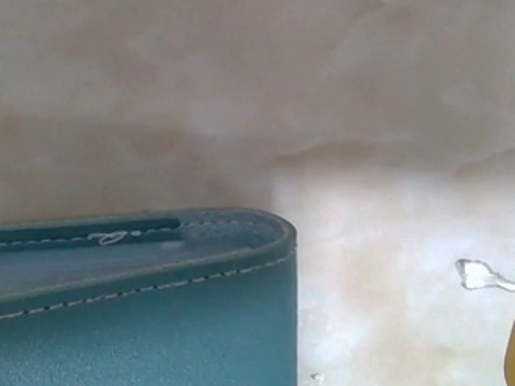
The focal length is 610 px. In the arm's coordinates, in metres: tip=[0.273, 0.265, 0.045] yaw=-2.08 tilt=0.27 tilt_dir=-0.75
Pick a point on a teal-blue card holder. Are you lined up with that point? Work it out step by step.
Teal-blue card holder: pixel (120, 346)
Spot straight below the gripper: (204, 305)
Error right in the image ≈ -0.014 m
Error up in the image ≈ -0.004 m
Image right, in the arm's axes = (cos(yaw), sin(yaw)) = (cos(-2.08), sin(-2.08)) = (-0.487, -0.873)
Image up, in the arm's axes = (-sin(yaw), cos(yaw)) = (0.873, -0.487)
Move = error right · image right + error up · image up = -0.014 · (-0.487, -0.873) + (-0.004) · (0.873, -0.487) = (0.003, 0.014) m
Target = tip + move = (0.273, 0.265) + (0.003, 0.014) = (0.276, 0.279) m
Distance to move = √(0.003² + 0.014²) = 0.014 m
Lined up (within 0.02 m)? 0.014 < 0.02, so yes
